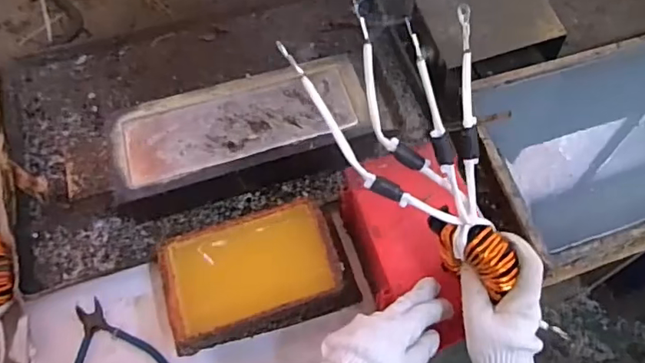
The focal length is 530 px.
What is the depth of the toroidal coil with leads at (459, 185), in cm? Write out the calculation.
Endpoints: (355, 3), (518, 280)
Physical size: about 29.4 cm
Size in pixels = sqrt((518 - 355)^2 + (280 - 3)^2) = 321 px
Depth = focal length * physical size / size in pixels = 530 * 29.4 / 321 = 48.5 cm
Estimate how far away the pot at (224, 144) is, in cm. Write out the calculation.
Endpoints: (113, 171), (359, 79)
Physical size: about 37.2 cm
Size in pixels = sqrt((359 - 113)^2 + (171 - 79)^2) = 263 px
Depth = focal length * physical size / size in pixels = 530 * 37.2 / 263 = 75.0 cm
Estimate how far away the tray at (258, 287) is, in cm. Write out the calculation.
Endpoints: (163, 303), (343, 247)
Physical size: about 23.7 cm
Size in pixels = sqrt((343 - 163)^2 + (303 - 247)^2) = 189 px
Depth = focal length * physical size / size in pixels = 530 * 23.7 / 189 = 66.5 cm
